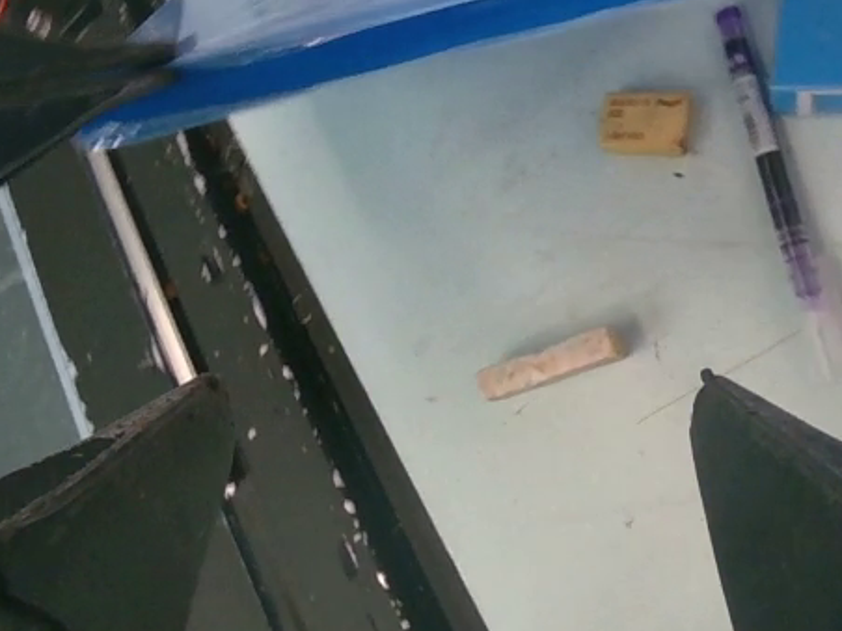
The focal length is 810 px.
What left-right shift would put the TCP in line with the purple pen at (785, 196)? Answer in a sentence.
The side-to-side move that centers the gripper on the purple pen at (785, 196) is 11.1 centimetres to the right.
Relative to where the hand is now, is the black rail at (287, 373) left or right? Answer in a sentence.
Relative to my fingers, the black rail at (287, 373) is on my left.
